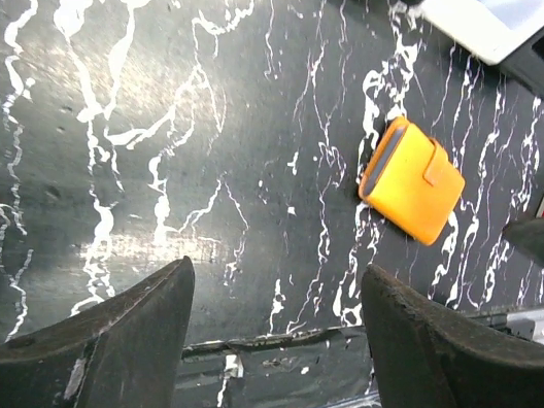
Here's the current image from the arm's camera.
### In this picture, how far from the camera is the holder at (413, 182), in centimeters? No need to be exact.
about 34 cm

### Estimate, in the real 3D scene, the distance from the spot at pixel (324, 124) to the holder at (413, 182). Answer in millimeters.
about 97 mm

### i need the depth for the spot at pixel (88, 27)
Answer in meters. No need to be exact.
about 0.21 m

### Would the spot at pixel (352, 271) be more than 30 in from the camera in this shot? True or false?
false

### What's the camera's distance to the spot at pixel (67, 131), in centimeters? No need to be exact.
about 21 cm

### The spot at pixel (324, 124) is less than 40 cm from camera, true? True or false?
true

